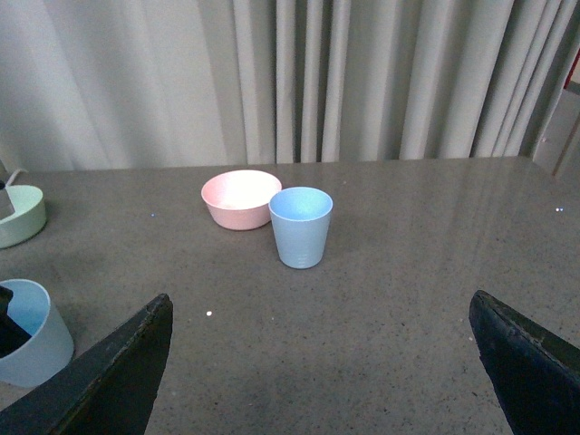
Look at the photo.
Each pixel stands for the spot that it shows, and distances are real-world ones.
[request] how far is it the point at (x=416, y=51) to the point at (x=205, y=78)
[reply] Just about 36.9 cm.
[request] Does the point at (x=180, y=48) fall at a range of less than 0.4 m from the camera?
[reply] No
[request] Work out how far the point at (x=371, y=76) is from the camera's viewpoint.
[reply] About 64.1 cm from the camera.
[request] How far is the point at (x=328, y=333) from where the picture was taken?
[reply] Roughly 37.2 cm from the viewpoint.
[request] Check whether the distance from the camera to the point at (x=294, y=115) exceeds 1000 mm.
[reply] No
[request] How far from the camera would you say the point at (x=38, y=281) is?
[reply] It's roughly 44.3 cm from the lens.
